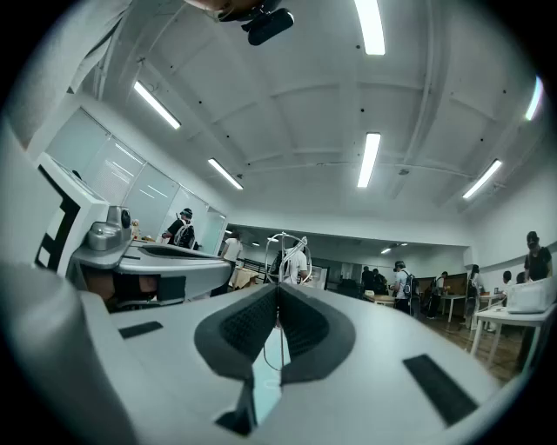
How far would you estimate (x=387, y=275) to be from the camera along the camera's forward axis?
152.84 inches

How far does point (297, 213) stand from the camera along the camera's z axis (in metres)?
3.947

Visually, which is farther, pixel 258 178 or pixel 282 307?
pixel 258 178

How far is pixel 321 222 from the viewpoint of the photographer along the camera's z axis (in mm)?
3612

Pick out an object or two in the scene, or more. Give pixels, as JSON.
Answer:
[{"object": "rims", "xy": [287, 251]}]

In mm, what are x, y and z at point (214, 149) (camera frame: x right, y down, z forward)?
(-1796, -2048, 3276)

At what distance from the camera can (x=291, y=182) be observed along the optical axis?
4.135m

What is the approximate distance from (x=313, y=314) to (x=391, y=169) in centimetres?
383.8

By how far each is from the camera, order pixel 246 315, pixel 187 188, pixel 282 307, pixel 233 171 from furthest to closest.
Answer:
pixel 233 171 > pixel 187 188 > pixel 282 307 > pixel 246 315

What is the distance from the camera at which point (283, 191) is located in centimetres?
432.7

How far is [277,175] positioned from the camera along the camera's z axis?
3.974 meters

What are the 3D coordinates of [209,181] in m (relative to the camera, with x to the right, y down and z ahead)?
(-2.177, -1.262, 3.839)

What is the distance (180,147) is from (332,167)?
4.168m

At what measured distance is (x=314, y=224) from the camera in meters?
3.668

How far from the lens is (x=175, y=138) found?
8.873ft

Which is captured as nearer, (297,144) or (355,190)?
(297,144)

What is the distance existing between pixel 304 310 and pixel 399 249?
603.6cm

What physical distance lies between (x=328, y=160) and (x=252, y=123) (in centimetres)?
204.3
